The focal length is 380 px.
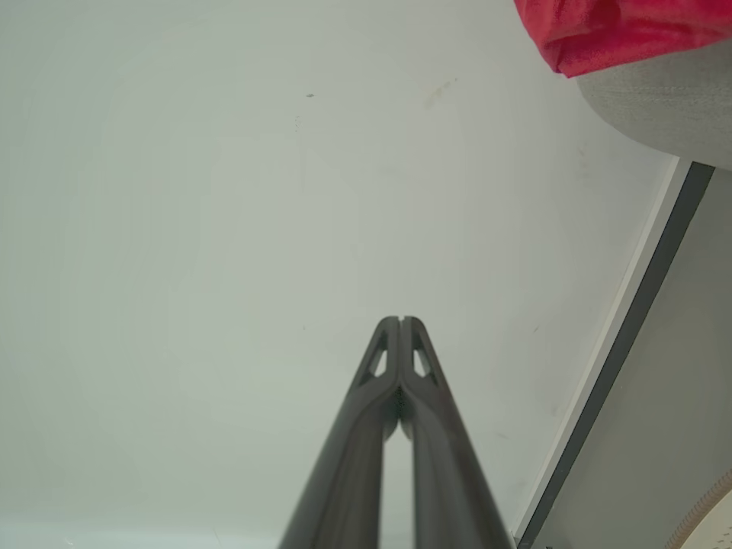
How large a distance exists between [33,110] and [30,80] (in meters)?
0.037

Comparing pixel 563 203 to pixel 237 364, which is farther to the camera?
pixel 237 364

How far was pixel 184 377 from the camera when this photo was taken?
0.717 metres

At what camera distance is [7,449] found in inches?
31.78

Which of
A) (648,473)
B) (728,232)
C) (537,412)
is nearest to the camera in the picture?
(728,232)

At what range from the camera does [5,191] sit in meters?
0.579

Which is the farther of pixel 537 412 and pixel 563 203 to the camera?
pixel 537 412

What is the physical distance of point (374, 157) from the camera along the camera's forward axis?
0.536m

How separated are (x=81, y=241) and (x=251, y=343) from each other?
0.296m

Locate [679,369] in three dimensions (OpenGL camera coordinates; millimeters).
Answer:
(505, -152, -538)

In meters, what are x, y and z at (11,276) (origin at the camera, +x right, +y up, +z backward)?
(-0.573, -0.004, -0.637)

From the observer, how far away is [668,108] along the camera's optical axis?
239 mm

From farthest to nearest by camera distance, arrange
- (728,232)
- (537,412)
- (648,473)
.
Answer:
(537,412)
(648,473)
(728,232)

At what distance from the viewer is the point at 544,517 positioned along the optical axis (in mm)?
832

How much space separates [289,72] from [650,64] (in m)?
0.408

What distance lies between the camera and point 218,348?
0.685 metres

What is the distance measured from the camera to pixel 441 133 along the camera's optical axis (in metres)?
0.519

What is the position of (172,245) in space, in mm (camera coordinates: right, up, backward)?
(-297, 44, -607)

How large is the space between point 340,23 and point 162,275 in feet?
1.486

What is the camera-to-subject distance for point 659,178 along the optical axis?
0.523 m

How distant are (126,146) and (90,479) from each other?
766 millimetres

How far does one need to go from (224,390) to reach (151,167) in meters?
0.406
